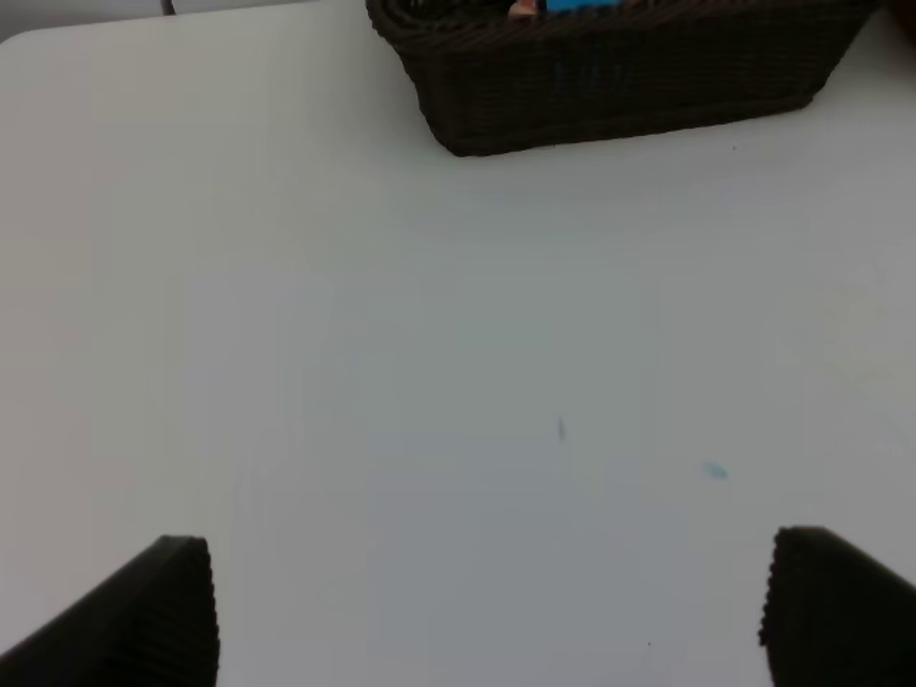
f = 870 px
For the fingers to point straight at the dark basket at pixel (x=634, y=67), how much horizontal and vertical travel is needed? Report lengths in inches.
right 3.4 and up 1.3
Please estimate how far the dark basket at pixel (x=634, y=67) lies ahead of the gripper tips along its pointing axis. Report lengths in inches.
14.5
